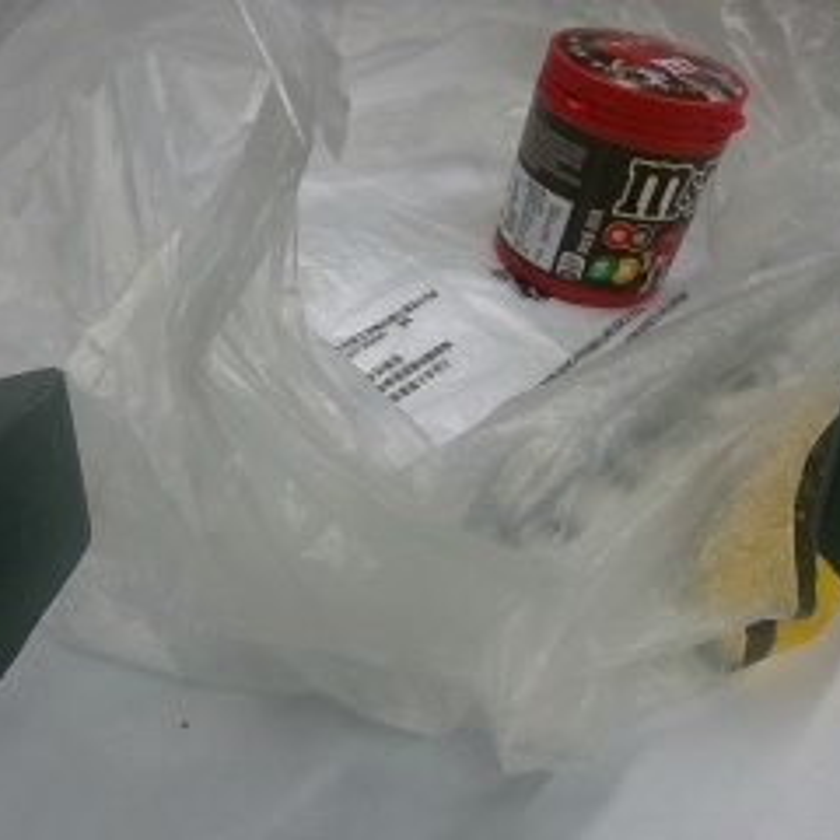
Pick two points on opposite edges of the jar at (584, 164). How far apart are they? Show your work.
Physical span ≈ 6.1 cm
Endpoints: (518, 145), (699, 197)
Apparent span = √((699 − 518)² + (197 − 145)²) = 188 px
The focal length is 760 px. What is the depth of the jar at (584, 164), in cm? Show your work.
Distance = focal length × physical span ÷ apparent span = 760 × 6.1 ÷ 188 = 24.7 cm
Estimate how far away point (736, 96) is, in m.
0.229
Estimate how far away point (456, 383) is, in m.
0.225
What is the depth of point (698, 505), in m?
0.165
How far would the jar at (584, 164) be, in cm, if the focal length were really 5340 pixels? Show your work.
Distance = focal length × physical span ÷ apparent span = 5340 × 6.1 ÷ 188 = 173.3 cm
